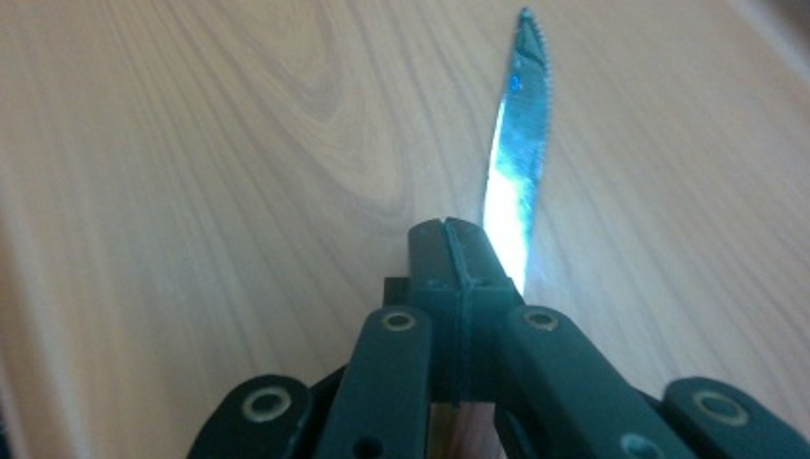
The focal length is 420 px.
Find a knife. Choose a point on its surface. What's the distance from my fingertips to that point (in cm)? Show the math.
Where the fingertips would meet: at (437, 253), depth: about 11.2 cm
Knife: at (524, 109), depth: about 12.9 cm
Ahead = object depth - fingertip depth = 12.9 - 11.2 = 1.7 cm
Right of the fingertips: about 2.9 cm
Down from the fingertips: about -4.4 cm
Straight-line distance = sqrt(ahead^2 + right^2 + down^2) = sqrt(1.7^2 + 2.9^2 + (-4.4)^2) = 5.5 cm
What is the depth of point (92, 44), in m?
0.146
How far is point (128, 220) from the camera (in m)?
0.134
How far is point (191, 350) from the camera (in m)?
0.124
